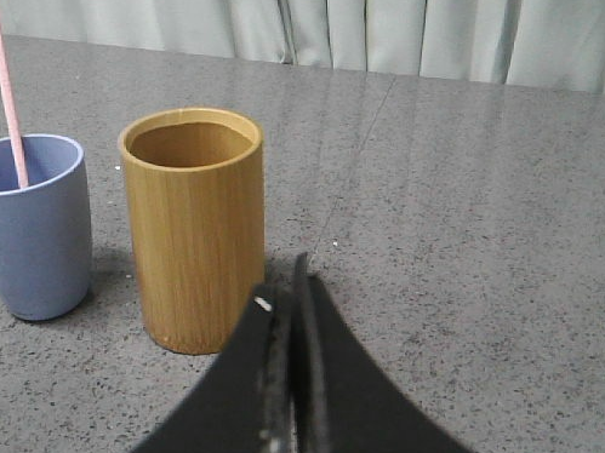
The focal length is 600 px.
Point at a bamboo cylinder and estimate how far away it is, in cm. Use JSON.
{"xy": [193, 228], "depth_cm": 32.3}
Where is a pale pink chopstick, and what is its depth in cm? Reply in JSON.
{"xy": [4, 82], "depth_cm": 39.3}
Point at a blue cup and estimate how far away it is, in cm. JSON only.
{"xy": [21, 223], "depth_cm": 34.6}
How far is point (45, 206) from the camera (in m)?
0.35
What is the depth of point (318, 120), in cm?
67.7
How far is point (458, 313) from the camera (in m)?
0.40
